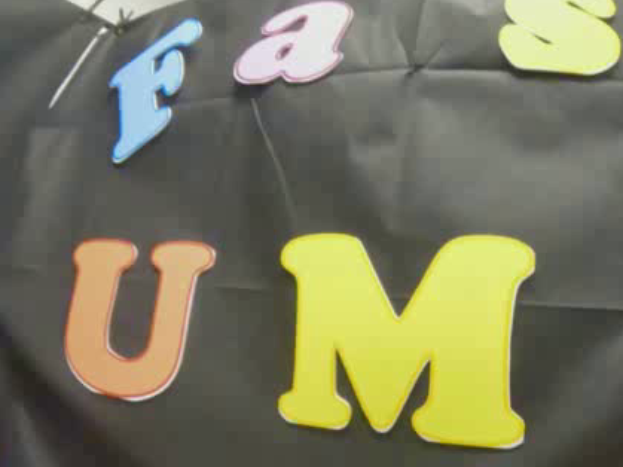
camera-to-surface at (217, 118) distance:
92.2 cm.
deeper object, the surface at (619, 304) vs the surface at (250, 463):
The surface at (250, 463).
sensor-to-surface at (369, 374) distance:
61.9 cm.
